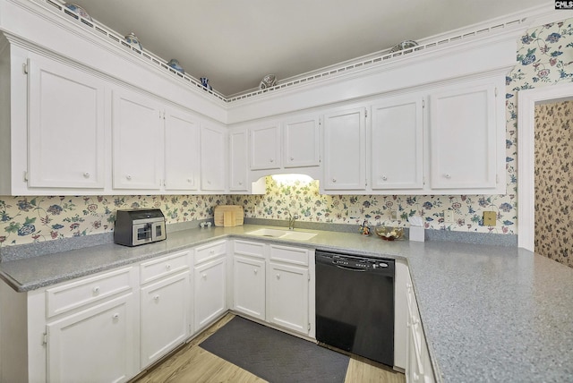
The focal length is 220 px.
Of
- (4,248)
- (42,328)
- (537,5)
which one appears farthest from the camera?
(537,5)

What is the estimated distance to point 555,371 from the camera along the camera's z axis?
0.56m

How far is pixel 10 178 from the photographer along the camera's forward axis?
1.27 meters

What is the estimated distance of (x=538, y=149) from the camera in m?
2.89

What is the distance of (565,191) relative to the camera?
2555 mm

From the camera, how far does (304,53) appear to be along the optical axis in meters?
2.28

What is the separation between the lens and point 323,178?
2227 mm

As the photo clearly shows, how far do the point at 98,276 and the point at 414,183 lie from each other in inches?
92.7

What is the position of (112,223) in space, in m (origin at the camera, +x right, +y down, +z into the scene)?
(-1.55, 0.28, 1.99)

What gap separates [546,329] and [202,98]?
2.85m

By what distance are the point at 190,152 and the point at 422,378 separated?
2.43m

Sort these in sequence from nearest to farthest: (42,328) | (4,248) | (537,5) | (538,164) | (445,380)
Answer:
(445,380) → (42,328) → (4,248) → (537,5) → (538,164)

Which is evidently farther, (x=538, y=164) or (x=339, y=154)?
(x=538, y=164)

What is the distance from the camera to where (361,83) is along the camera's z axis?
2.01m

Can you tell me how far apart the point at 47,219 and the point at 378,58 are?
113 inches

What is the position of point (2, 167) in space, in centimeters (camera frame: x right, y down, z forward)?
(-169, -14, 133)

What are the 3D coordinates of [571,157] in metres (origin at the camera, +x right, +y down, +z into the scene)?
(3.16, -0.37, 2.48)

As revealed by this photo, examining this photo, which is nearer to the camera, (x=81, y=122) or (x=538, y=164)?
(x=81, y=122)

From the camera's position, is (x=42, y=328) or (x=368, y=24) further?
(x=368, y=24)

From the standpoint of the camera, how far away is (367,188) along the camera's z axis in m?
2.04

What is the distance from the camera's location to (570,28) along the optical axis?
1.67 meters

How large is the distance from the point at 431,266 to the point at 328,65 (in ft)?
7.33

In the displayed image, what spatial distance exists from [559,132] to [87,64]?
4.66 m
